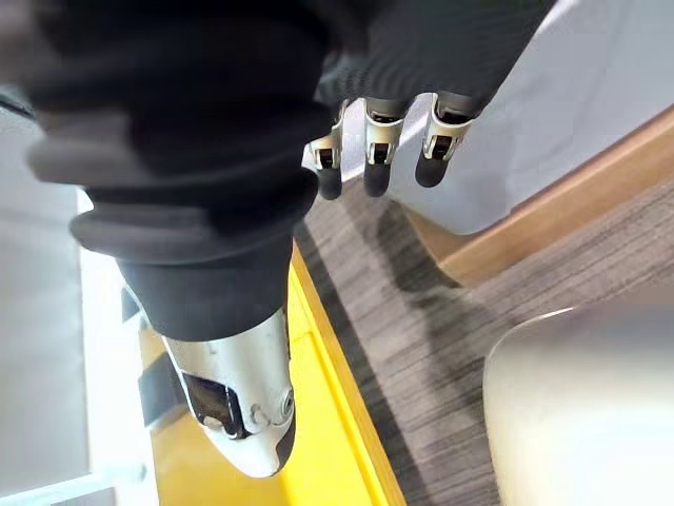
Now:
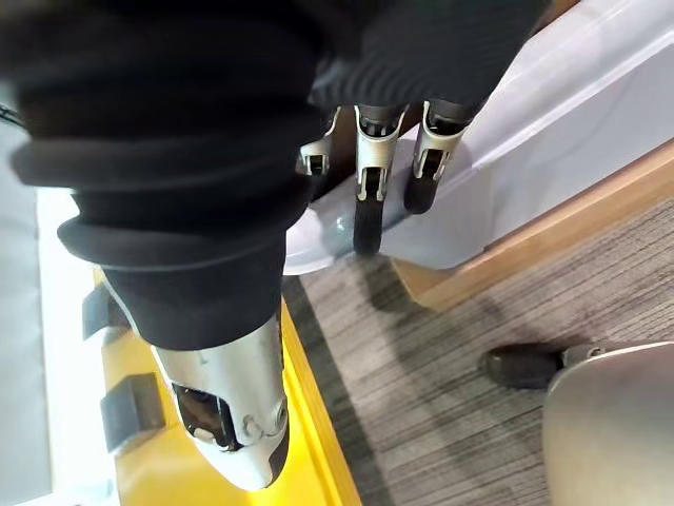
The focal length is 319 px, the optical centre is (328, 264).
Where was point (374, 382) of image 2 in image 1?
[400, 362]
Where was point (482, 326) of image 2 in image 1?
[511, 302]
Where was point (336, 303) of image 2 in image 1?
[361, 286]
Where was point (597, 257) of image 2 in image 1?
[630, 226]
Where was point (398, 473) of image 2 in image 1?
[428, 452]
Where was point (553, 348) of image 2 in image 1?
hidden
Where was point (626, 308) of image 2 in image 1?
[662, 275]
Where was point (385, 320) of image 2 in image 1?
[411, 300]
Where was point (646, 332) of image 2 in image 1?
out of view
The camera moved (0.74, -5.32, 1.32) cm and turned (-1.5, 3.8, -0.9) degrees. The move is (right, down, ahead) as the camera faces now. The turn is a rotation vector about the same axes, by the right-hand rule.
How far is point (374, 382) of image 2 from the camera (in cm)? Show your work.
In image 1: (400, 362)
Lens distortion: small
Corrected for the turn = (400, 362) rotated by (1.5, -3.8, 0.9) degrees = (376, 353)
Disparity in y = 353 − 382 = -29 px
Pixels from centre = 353 − 264 = 89 px
Depth = (focal length × move down − pixels from centre × move ahead) / disparity = (319 × (-5.32) − 89 × 1.32) / (-29) = (-1697.08 − 117.48) / (-29) = -1814.56 / (-29) = 62.6 cm
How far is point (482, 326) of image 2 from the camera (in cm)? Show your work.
In image 1: (511, 302)
Lens distortion: small
Corrected for the turn = (511, 302) rotated by (1.5, -3.8, 0.9) degrees = (483, 295)
Disparity in y = 295 − 326 = -31 px
Pixels from centre = 295 − 264 = 31 px
Depth = (focal length × move down − pixels from centre × move ahead) / disparity = (319 × (-5.32) − 31 × 1.32) / (-31) = (-1697.08 − 40.92) / (-31) = -1738 / (-31) = 56.1 cm
